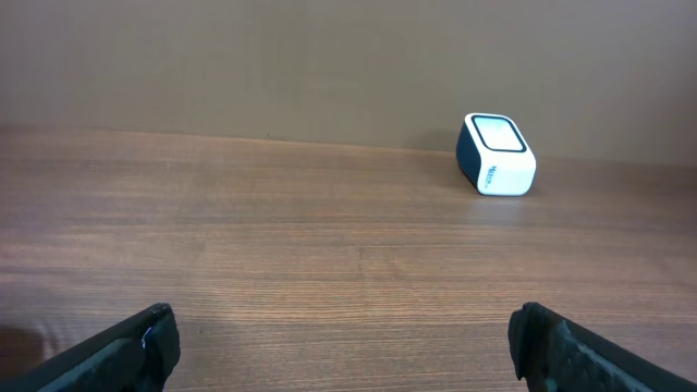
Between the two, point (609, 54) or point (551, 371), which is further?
point (609, 54)

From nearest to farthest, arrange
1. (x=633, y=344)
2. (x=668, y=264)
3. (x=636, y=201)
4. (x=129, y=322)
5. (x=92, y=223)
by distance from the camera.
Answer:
(x=129, y=322) < (x=633, y=344) < (x=92, y=223) < (x=668, y=264) < (x=636, y=201)

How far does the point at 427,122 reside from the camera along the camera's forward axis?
622 mm

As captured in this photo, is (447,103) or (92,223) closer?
(92,223)

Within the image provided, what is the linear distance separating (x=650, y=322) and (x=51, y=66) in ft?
2.685

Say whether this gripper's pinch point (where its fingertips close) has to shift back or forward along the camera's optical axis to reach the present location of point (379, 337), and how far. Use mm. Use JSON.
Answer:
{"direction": "forward", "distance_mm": 200}

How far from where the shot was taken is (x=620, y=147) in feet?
2.270

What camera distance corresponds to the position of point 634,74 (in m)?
0.610

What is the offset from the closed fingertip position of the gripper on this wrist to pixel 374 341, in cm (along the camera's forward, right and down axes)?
(19.7, 2.1, 8.6)

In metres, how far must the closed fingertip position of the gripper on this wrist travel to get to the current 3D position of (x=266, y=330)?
0.218

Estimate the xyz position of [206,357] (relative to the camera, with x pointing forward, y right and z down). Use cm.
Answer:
(26.2, -10.7, 12.0)

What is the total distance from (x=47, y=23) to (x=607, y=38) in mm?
845

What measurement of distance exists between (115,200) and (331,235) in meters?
0.257

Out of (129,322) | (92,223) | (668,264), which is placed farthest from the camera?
(668,264)

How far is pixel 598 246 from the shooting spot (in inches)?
17.59

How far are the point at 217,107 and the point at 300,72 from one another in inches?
5.77

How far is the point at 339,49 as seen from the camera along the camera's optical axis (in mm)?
542

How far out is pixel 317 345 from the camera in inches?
11.10

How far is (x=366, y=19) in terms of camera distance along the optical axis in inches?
20.59

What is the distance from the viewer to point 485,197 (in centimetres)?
52.1

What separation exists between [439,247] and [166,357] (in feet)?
1.153

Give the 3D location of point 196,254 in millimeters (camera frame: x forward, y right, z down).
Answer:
(354, -154, 57)

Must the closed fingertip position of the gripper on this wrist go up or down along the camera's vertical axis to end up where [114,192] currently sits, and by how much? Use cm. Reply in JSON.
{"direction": "up", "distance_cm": 4.0}

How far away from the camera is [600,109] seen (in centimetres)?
64.1

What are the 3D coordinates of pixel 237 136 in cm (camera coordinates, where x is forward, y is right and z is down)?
(60.2, -19.1, -10.3)

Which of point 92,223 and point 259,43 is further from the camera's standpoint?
point 259,43

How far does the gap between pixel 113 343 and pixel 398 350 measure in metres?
0.252
